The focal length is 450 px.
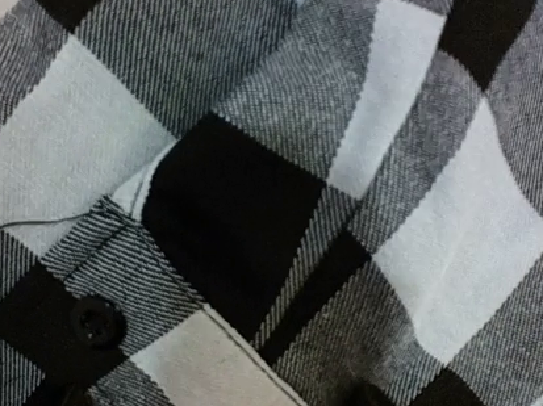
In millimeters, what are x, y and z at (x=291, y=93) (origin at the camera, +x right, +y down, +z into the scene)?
(4, -21, 85)

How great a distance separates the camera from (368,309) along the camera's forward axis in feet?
0.281

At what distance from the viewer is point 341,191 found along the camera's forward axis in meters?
0.086

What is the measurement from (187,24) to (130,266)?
1.85 inches

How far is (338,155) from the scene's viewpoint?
0.282 ft

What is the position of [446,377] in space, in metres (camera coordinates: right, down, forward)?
(0.038, 0.037, 0.086)

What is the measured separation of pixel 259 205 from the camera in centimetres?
8.6

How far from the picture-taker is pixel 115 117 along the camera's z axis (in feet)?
0.251

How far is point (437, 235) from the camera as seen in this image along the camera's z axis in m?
0.086

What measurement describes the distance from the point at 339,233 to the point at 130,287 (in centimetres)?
4.2

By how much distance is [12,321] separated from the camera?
0.251 feet

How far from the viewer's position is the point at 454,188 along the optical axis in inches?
3.39

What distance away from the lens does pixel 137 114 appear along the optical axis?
7.8 cm

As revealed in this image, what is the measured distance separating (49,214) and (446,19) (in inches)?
3.58

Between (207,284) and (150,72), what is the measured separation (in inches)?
1.63

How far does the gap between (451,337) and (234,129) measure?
61 mm

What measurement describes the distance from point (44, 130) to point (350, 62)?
6.0cm

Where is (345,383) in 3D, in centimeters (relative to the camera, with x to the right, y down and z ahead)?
(1.6, 3.7, 8.7)
